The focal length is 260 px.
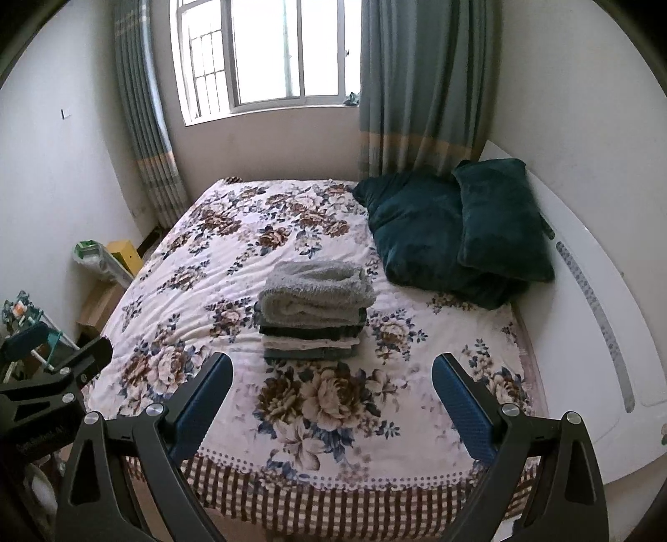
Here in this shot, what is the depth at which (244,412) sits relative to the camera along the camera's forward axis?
0.644 metres

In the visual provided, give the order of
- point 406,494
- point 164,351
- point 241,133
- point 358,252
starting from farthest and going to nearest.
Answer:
point 241,133 > point 358,252 > point 164,351 > point 406,494

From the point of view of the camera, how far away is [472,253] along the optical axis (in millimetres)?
818

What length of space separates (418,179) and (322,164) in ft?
2.642

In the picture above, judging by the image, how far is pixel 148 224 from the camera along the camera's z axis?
2.017 metres

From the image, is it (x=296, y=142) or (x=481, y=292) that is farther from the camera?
(x=296, y=142)

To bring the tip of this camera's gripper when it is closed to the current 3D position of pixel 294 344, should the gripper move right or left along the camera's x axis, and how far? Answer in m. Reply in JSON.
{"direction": "left", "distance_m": 0.103}

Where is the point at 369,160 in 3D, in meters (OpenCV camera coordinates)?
(0.270, -0.795, 1.583)

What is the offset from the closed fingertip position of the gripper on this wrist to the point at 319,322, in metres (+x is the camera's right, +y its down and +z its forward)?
(-0.026, 0.074, 0.548)

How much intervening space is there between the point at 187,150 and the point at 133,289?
138.2 cm

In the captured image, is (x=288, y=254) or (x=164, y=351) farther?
(x=288, y=254)

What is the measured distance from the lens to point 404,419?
626 mm

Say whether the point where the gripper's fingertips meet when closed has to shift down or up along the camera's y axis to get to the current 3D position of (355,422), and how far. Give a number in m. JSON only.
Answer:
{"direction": "down", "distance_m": 0.352}

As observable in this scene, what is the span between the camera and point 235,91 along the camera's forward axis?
1.495m

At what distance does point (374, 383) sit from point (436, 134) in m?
1.553

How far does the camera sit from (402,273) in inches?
36.95

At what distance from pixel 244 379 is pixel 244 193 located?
1226 millimetres

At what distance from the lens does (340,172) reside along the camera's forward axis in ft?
5.956

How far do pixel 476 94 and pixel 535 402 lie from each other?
1660mm

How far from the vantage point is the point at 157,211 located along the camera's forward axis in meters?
2.022

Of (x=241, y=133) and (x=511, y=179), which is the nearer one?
(x=511, y=179)

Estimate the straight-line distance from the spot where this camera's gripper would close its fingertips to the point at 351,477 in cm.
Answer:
60.7

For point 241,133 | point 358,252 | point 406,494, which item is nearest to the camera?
point 406,494

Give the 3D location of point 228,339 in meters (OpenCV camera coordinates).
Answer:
(-0.340, 0.200, 0.808)

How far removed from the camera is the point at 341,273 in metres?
0.724

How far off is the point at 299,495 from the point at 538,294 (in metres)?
1.070

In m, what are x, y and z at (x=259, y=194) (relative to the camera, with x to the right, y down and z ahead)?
(-0.440, -0.539, 1.519)
